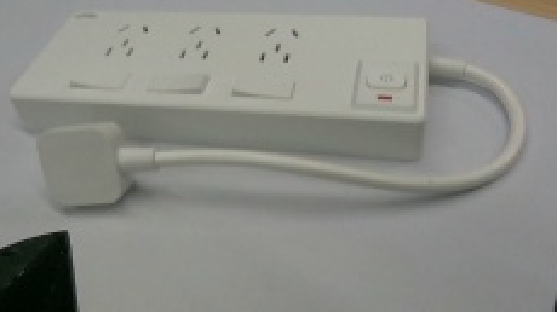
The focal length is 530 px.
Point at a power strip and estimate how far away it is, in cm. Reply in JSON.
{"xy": [255, 81], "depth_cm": 25.9}
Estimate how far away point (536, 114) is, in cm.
26.2
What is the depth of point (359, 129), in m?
0.241
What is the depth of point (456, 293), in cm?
20.1
